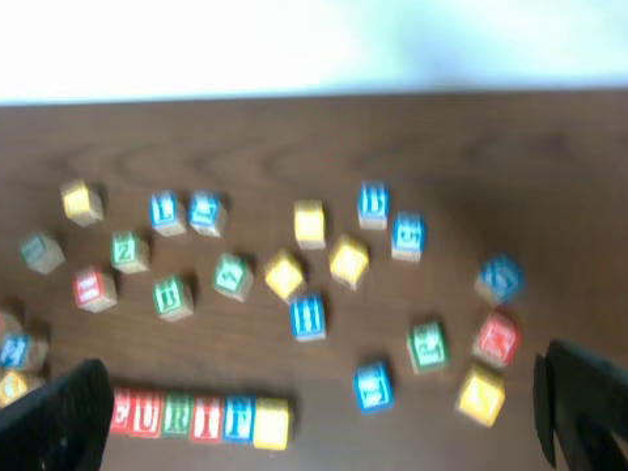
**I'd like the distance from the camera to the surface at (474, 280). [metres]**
0.433 metres

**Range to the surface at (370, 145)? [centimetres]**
51.0 centimetres

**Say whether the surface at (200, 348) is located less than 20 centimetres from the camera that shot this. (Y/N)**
N

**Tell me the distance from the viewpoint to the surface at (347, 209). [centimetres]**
48.3 centimetres

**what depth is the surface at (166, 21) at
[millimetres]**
464 millimetres

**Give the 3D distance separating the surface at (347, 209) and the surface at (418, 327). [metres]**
0.150 metres

